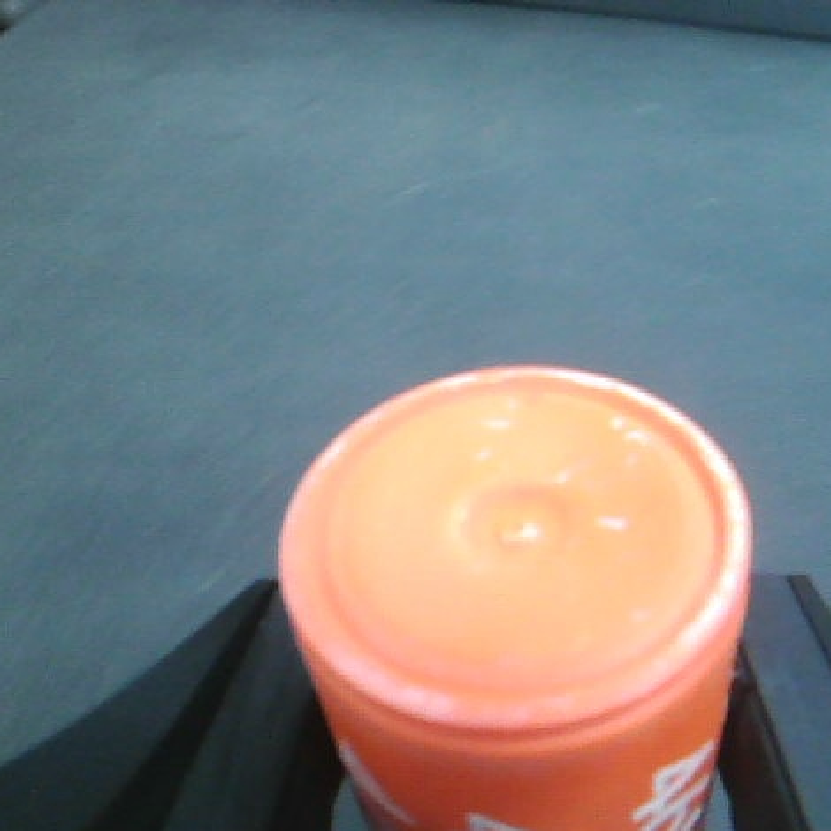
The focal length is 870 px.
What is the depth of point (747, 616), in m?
0.101
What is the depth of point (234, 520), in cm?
27.1
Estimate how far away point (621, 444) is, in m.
0.098
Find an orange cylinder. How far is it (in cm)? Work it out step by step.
Pixel: (515, 552)
Endpoints: (287, 607), (745, 607)
Span in pixels = 745 - 287 = 458 px
True span ≈ 4.3 cm
Distance = focal length · true span / span in pixels = 870 · 4.3 / 458 = 8.2 cm
